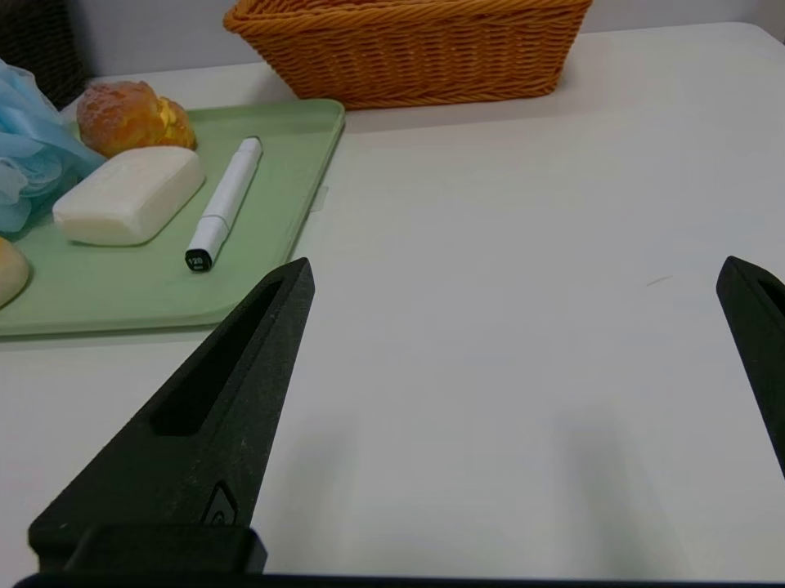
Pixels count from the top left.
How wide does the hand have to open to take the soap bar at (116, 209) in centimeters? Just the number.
9.2
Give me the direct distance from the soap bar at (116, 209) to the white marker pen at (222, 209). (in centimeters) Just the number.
5.9
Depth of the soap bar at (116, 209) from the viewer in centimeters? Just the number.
31.4
